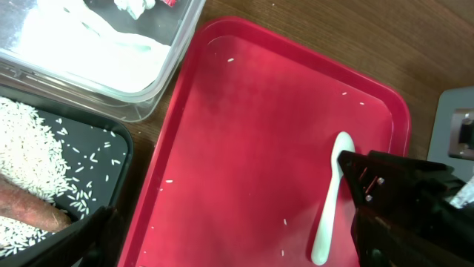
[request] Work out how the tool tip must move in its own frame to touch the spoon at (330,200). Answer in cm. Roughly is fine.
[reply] right: 11 centimetres, down: 13 centimetres, forward: 16 centimetres
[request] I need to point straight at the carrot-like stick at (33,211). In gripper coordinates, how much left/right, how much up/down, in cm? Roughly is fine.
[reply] left: 16 centimetres, down: 7 centimetres
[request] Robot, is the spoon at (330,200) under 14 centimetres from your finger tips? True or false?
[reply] false
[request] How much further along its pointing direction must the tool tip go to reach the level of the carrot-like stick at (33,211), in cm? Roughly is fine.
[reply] 7 centimetres
